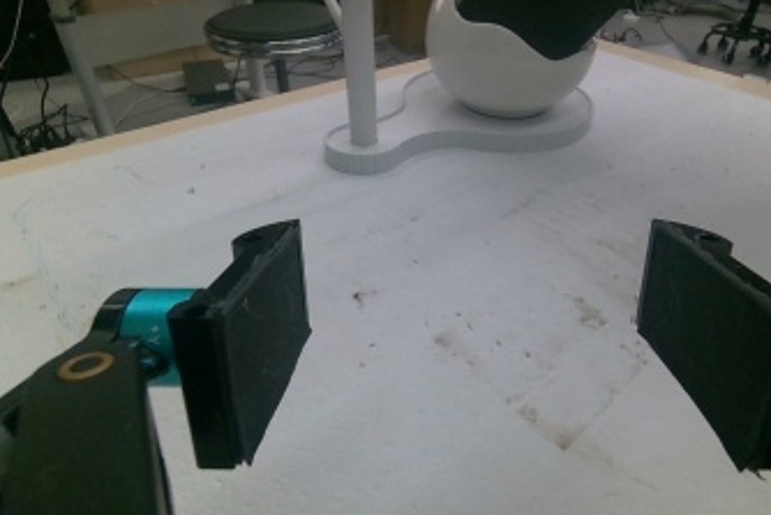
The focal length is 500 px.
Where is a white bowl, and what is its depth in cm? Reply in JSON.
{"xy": [508, 81], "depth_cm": 36.9}
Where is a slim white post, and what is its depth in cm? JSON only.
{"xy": [363, 102], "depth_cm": 34.6}
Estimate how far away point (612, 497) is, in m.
0.178
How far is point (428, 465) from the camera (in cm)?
18.5
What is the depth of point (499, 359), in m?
0.227
